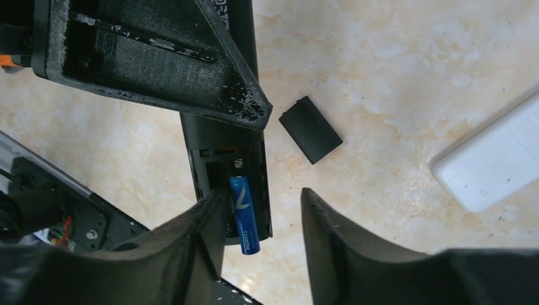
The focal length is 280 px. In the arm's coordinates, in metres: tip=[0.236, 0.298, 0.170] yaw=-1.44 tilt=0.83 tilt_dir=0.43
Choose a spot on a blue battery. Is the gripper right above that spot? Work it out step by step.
Blue battery: at (246, 220)
Going straight down, the gripper lands at: (262, 192)
Error right in the picture ≈ -0.006 m
Error up in the picture ≈ -0.014 m
Picture right, in the arm's axes = (cos(yaw), sin(yaw)) = (cos(-1.44), sin(-1.44)) = (0.130, -0.991)
Picture up, in the arm's axes = (-sin(yaw), cos(yaw)) = (0.991, 0.130)
Move = error right × picture right + error up × picture up = -0.006 × (0.130, -0.991) + (-0.014) × (0.991, 0.130) = (-0.015, 0.004) m
New position = tip + move = (0.236, 0.298) + (-0.015, 0.004) = (0.221, 0.302) m
Length of the move = √((-0.015)² + 0.004²) = 0.016 m
Lined up (within 0.02 m)? 0.016 < 0.02, so yes
